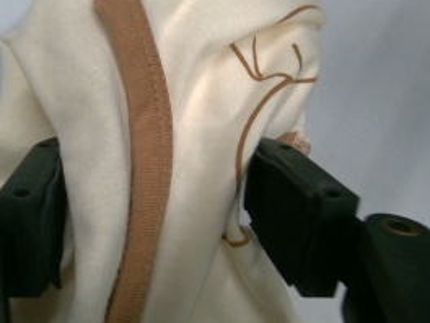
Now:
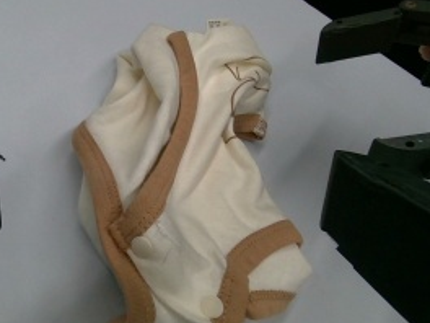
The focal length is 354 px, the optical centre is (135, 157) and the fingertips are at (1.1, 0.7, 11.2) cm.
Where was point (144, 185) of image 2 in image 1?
out of view
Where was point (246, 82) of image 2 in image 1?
[276, 89]
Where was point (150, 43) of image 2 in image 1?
[56, 30]
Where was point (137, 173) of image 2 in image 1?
out of view
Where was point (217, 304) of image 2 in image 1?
out of view
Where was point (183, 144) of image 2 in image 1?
out of view
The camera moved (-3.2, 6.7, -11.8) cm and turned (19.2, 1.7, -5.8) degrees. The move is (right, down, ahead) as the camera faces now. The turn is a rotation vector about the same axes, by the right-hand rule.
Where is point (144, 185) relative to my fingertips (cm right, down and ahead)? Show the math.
Match in image 1: out of view, so can't triangulate
Estimated depth ≈ 15.1 cm
Right of the camera = (x - centre x) · depth / focal length = (144 - 135) · 15.1 / 354 = 0.4 cm
Down from the camera = (y - centre y) · depth / focal length = (185 - 157) · 15.1 / 354 = 1.2 cm
Offset = (right, down, depth) - fingertips = (0.4, 1.2, 15.1) - (1.1, 0.7, 11.2) = (-0.7, 0.5, 3.9) cm
Between the fingers? no
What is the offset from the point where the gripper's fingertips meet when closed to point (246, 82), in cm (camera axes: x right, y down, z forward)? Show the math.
Match in image 1: (276, 89)
Lens distortion: small
With the camera's turn undone = (276, 89) rotated by (-19.2, -1.7, 5.8) degrees = (264, 223)
Shift in y = 223 - 82 = 141 px
Pixels from centre = 223 - 157 = 66 px
Depth = (focal length · move down - pixels from centre · move ahead) / shift = (354 · 6.7 - 66 · (-11.8)) / 141 = (2371.8 - (-778.8)) / 141 = 3150.6 / 141 = 22.3 cm
Right of the camera = (x - centre x) · depth / focal length = (246 - 135) · 22.3 / 354 = 7.0 cm
Down from the camera = (y - centre y) · depth / focal length = (82 - 157) · 22.3 / 354 = -4.7 cm
Offset = (right, down, depth) - fingertips = (7.0, -4.7, 22.3) - (1.1, 0.7, 11.2) = (5.9, -5.4, 11.1) cm
Between the fingers? no
